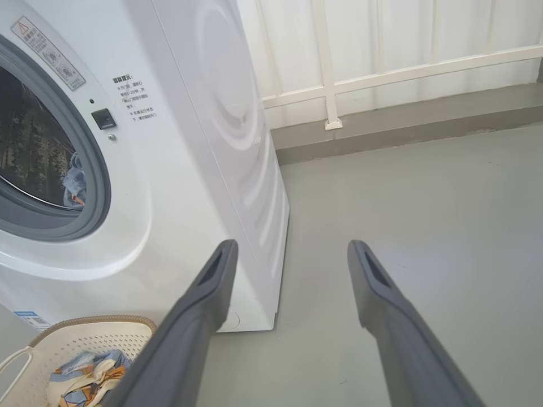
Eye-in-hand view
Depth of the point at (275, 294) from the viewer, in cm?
56.6 centimetres from the camera.

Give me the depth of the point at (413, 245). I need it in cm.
Around 59.8 centimetres.

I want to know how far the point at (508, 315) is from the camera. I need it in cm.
I'd say 42.7 centimetres.

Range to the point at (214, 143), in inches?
Roughly 14.2 inches.

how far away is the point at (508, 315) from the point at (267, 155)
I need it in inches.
I get 21.0 inches.

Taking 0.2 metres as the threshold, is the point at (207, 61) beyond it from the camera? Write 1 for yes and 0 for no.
1

